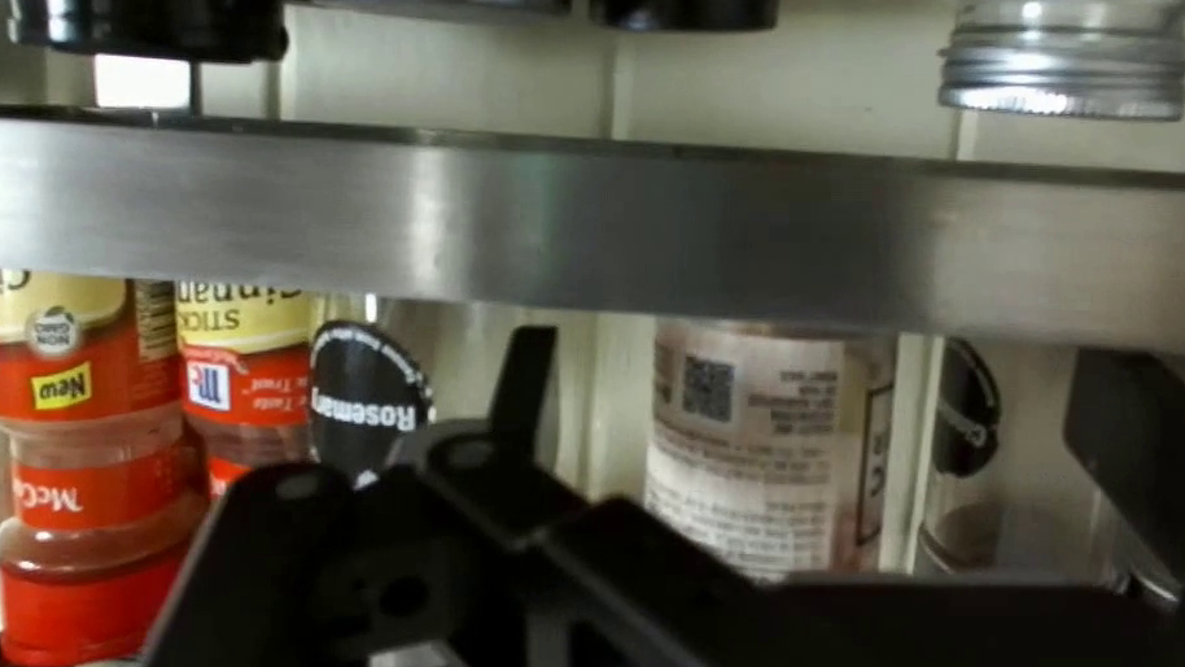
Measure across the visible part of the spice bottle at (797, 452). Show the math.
Real size ≈ 4.2 cm
Edges: (647, 441), (886, 460)
Size in pixels = √((886 - 647)² + (460 - 441)²) = 240 px
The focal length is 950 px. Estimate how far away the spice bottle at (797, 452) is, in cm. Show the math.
Distance from the camera = focal length · real size / size in pixels = 950 · 4.2 / 240 = 16.6 cm
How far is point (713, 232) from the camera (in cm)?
14.7
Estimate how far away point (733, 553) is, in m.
0.160
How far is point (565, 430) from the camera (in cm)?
24.4
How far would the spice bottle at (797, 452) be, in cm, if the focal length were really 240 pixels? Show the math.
Distance from the camera = focal length · real size / size in pixels = 240 · 4.2 / 240 = 4.2 cm
